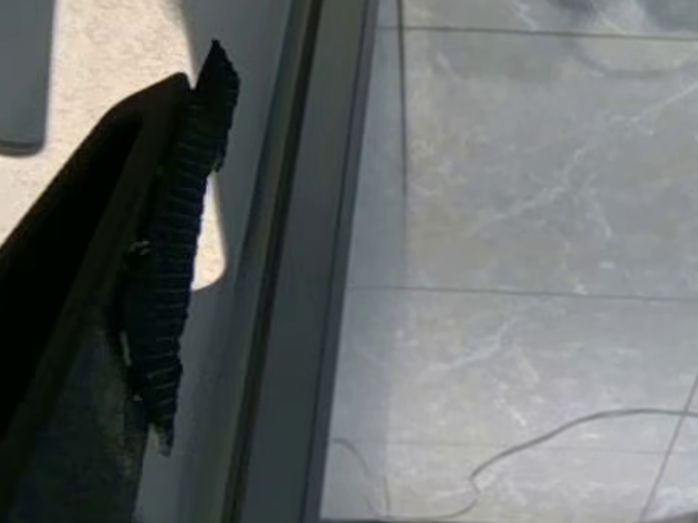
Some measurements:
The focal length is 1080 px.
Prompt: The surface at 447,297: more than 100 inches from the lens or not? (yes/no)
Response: No.

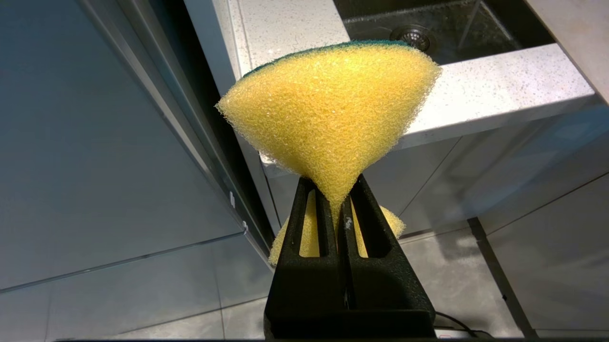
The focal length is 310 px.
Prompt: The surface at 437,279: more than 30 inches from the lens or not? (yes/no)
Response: Yes.

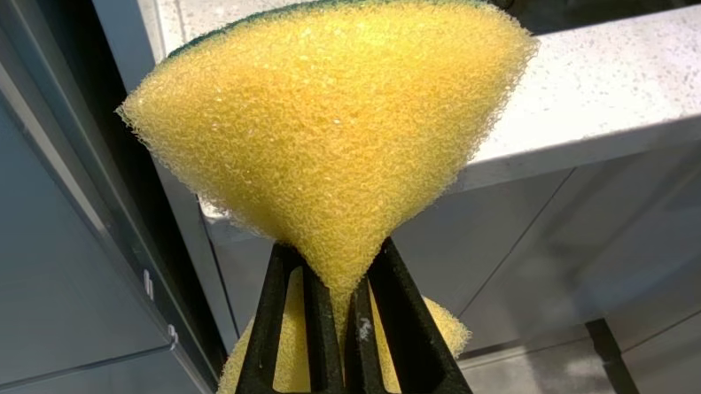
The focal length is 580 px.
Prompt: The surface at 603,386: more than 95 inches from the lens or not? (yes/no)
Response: No.

